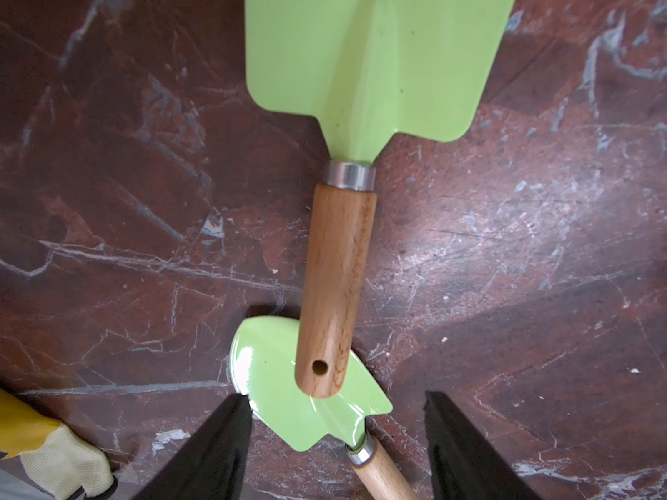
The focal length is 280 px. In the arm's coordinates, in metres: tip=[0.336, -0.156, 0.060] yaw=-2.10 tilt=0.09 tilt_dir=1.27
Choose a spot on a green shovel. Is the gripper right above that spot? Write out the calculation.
Green shovel: at (380, 66)
Going straight down, the gripper lands at: (339, 364)
Offset right in the image ≈ 0.011 m
Offset up in the image ≈ 0.096 m
Image right, in the arm's axes = (cos(yaw), sin(yaw)) = (cos(-2.10), sin(-2.10)) = (-0.505, -0.863)
Image up, in the arm's axes = (-sin(yaw), cos(yaw)) = (0.863, -0.505)
Move = offset right × image right + offset up × image up = 0.011 × (-0.505, -0.863) + 0.096 × (0.863, -0.505) = (0.077, -0.058) m
Target = tip + move = (0.336, -0.156) + (0.077, -0.058) = (0.413, -0.214) m
Distance to move = √(0.077² + (-0.058)²) = 0.096 m
Lined up (within 0.02 m)? 0.096 ≥ 0.02, so no
